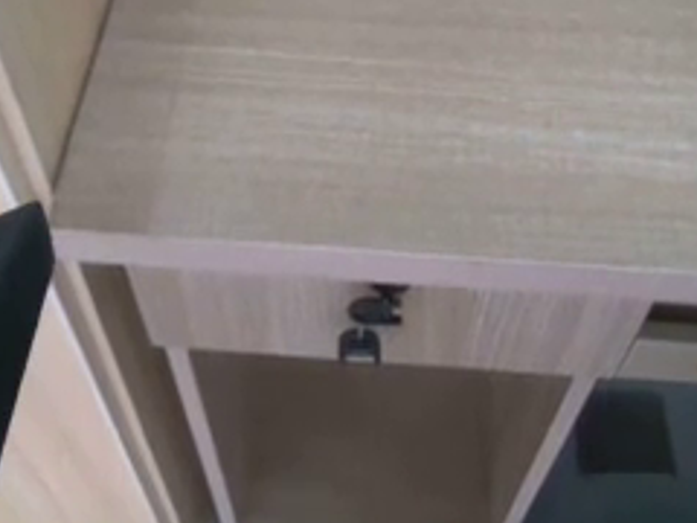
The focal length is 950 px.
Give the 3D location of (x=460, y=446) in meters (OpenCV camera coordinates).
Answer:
(0.109, 0.189, 0.991)

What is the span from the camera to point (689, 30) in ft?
1.770

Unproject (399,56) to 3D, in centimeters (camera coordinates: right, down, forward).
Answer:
(2.4, -10.8, 51.7)

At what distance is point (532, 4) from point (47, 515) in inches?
22.19

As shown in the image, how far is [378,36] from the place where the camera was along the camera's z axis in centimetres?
52.5

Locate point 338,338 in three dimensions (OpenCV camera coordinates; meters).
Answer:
(-0.008, 0.042, 0.524)

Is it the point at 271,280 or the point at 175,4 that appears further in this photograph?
the point at 175,4

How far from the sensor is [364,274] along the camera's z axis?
0.457m

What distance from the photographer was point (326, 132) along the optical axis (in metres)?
0.485

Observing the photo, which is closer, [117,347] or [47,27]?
[47,27]

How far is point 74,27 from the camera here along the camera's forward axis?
0.474 meters

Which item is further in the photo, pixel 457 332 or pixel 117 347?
pixel 117 347

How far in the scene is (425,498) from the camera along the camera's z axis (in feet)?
3.147

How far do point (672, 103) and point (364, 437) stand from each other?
1.873ft

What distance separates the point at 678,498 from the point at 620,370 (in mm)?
587

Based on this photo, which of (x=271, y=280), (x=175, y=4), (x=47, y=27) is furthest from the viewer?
(x=175, y=4)

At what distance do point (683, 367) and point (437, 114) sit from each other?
208 millimetres

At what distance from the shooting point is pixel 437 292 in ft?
1.600

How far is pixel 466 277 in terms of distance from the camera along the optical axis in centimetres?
45.6

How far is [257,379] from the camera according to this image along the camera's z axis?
102.0cm

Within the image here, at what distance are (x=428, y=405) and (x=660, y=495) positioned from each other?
29.1 centimetres

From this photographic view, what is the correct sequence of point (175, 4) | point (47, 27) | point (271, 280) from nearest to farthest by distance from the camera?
point (47, 27), point (271, 280), point (175, 4)

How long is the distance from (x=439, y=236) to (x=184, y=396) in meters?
0.278
